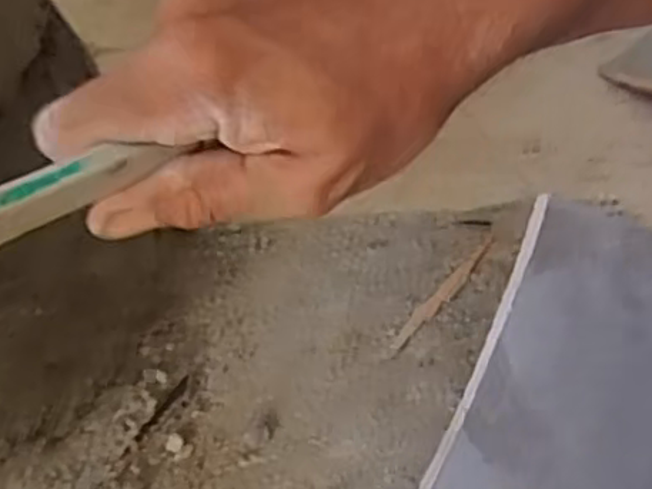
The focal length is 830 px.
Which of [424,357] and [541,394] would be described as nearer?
[541,394]

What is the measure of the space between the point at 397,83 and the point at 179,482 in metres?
0.303

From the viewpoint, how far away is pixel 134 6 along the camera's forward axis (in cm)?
135.1

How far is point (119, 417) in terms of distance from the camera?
0.502m

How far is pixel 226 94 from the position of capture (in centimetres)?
23.8

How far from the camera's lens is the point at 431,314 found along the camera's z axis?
0.515 metres

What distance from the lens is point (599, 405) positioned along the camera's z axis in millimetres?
411

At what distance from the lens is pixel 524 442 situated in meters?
0.381

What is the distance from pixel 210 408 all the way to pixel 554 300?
21.6cm

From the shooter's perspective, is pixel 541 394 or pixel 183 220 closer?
pixel 183 220

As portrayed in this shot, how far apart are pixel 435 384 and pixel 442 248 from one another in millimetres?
104

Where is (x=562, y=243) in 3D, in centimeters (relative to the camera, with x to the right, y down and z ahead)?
(12.0, -0.1, 41.2)

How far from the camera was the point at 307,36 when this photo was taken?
246 millimetres

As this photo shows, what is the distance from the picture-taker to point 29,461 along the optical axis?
1.504 feet

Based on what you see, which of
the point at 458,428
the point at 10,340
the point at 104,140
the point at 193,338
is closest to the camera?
the point at 104,140

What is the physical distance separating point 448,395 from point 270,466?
0.356 feet

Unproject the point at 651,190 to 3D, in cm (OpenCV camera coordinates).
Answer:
(39.5, -6.6, 98.2)

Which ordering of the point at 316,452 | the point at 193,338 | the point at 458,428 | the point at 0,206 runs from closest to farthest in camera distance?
the point at 0,206
the point at 458,428
the point at 316,452
the point at 193,338

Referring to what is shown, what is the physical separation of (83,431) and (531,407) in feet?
0.851

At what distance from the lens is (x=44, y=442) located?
47.1 centimetres

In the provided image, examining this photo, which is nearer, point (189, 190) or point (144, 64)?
point (144, 64)

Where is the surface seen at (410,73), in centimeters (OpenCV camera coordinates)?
(2.6, -5.3, 25.5)

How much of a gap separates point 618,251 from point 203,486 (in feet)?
0.856
